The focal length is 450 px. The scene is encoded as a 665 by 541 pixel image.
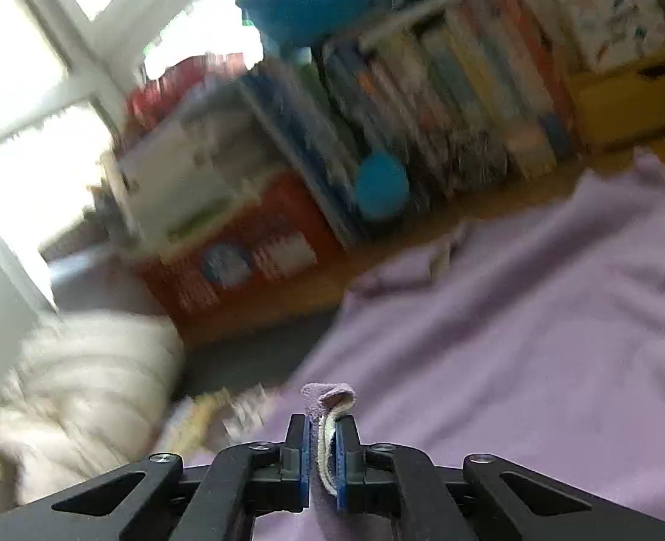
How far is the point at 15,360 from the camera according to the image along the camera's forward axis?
54.2 cm

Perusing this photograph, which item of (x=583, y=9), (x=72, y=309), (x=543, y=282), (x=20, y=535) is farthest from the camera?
(x=72, y=309)

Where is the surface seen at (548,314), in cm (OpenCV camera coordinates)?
(14.3, 2.6, 27.6)

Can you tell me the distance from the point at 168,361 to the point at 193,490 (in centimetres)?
47.5

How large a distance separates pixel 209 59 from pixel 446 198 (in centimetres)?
39.0

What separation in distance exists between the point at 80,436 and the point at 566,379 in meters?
0.409

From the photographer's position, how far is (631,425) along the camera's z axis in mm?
173

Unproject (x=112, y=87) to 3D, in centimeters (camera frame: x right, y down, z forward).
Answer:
(-46.6, -40.6, 84.0)

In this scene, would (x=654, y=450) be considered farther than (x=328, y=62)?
No

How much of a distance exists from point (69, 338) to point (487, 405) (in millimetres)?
476

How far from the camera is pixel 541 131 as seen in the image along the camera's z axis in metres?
0.485

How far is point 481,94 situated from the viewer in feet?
1.669

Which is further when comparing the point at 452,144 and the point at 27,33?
the point at 27,33

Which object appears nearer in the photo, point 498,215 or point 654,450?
point 654,450

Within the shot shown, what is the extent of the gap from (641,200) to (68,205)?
850mm

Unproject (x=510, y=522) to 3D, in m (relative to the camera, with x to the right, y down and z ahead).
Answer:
(0.029, 0.040, 0.061)

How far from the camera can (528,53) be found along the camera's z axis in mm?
454

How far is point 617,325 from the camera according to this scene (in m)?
0.229

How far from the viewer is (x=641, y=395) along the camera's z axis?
0.600 feet

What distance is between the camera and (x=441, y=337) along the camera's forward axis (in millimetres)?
313

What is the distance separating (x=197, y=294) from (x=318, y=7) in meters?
0.497

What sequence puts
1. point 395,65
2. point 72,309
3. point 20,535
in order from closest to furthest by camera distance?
point 20,535
point 395,65
point 72,309

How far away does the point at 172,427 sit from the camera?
1.509 ft
